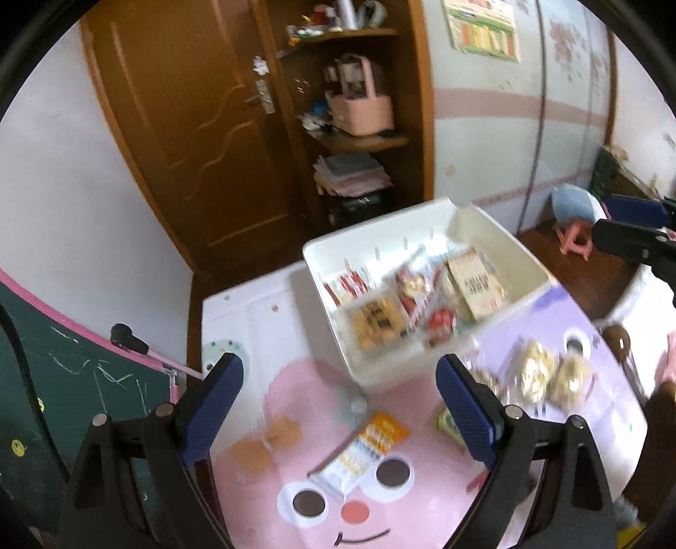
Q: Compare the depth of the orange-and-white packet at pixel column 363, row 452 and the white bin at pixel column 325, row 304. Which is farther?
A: The white bin, I'd say.
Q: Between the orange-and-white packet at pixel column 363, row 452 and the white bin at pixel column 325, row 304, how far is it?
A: The distance is about 19.4 centimeters.
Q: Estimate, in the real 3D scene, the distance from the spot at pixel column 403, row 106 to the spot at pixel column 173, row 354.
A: roughly 141.0 centimeters
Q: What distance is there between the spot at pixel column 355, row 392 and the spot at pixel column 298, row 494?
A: I'd say 16.5 centimeters.
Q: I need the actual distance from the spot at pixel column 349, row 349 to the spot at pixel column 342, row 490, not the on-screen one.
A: That's roughly 18.9 centimeters.
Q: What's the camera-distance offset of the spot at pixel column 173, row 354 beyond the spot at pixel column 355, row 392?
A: Roughly 67.8 centimeters farther from the camera.
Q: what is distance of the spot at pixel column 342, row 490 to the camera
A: 23.8 centimeters or so.
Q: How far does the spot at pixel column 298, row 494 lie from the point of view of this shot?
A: The depth is 25.1 centimeters.
